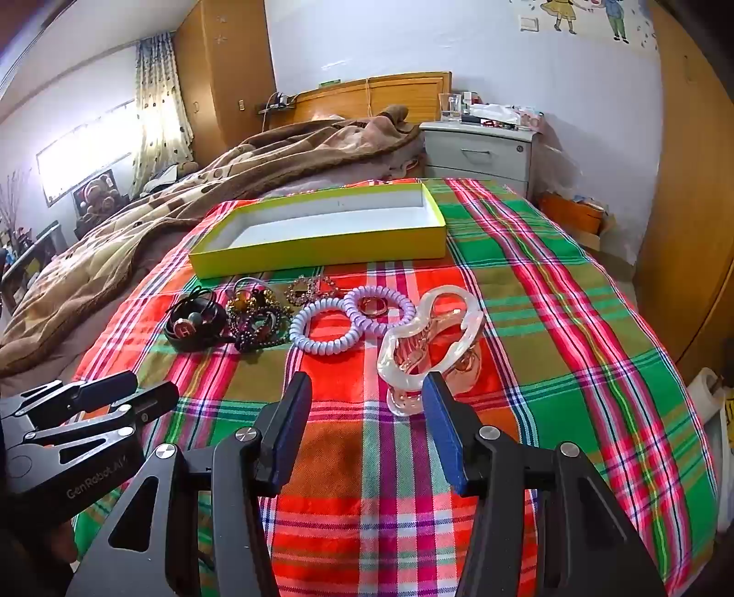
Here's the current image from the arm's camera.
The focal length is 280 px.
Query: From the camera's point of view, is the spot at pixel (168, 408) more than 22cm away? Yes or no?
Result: no
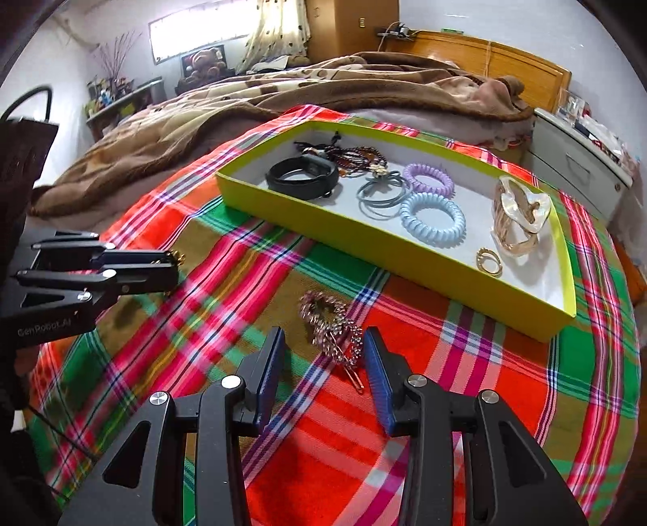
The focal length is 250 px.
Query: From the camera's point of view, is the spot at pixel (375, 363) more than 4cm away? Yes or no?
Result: yes
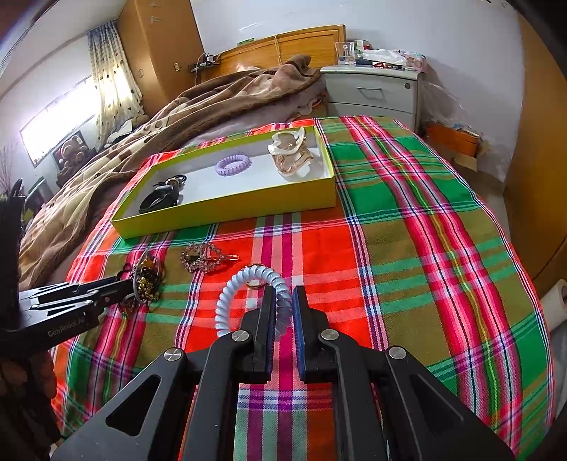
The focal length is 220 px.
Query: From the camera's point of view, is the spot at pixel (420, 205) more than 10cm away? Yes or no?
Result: yes
